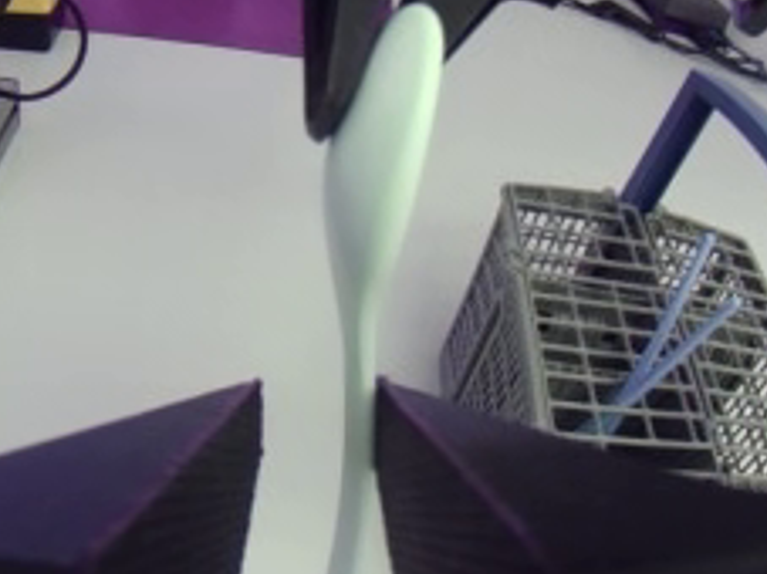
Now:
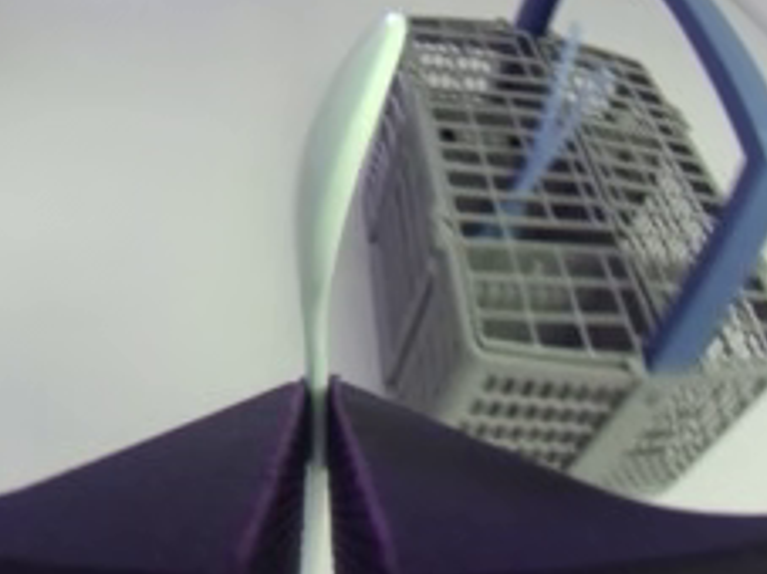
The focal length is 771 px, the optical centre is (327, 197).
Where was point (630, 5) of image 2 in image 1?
[718, 145]
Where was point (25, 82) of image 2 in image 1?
[94, 193]
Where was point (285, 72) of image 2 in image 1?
hidden
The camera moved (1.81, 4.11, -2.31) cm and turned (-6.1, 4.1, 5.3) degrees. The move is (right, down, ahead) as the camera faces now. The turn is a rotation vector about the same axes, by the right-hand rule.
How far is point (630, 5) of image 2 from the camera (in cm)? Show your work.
In image 1: (718, 145)
Lens distortion: too large to triangulate
Estimated depth ≈ 79.0 cm
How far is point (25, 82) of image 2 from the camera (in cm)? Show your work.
In image 1: (94, 193)
Lens distortion: too large to triangulate
Estimated depth ≈ 50.1 cm
